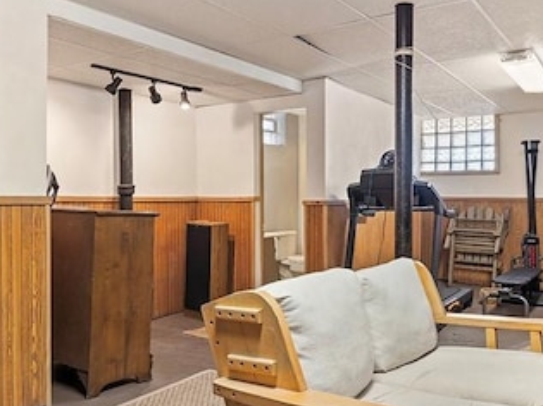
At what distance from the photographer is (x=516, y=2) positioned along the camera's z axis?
3109mm

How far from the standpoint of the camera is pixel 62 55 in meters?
3.95

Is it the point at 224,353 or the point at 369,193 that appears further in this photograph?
the point at 369,193

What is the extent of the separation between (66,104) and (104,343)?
7.74 ft

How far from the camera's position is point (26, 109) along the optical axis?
9.70 ft

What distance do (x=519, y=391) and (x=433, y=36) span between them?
8.73 feet

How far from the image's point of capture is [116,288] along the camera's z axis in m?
3.33

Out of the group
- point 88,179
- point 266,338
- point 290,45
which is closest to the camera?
point 266,338

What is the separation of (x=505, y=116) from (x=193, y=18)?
197 inches

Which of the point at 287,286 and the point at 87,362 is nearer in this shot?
the point at 287,286

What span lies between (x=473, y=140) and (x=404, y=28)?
4582 mm

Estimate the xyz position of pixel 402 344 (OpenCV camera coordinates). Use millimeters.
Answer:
(523, 564, 2176)

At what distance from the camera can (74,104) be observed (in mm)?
4799

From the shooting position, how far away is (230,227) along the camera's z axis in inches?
225

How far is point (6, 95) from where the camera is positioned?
287 cm

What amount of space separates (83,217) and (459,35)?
2.76 metres

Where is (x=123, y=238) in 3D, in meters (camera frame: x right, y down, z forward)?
(-0.89, 0.21, 3.36)

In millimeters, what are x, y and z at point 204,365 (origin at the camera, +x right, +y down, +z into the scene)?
(-458, 1119, 3814)

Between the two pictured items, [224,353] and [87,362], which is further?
[87,362]

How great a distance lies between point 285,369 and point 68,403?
6.63ft

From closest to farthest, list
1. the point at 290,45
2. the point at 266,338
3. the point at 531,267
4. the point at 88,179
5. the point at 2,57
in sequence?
the point at 266,338 → the point at 2,57 → the point at 290,45 → the point at 88,179 → the point at 531,267

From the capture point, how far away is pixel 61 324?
11.2 ft

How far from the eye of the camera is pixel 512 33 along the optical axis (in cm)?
367
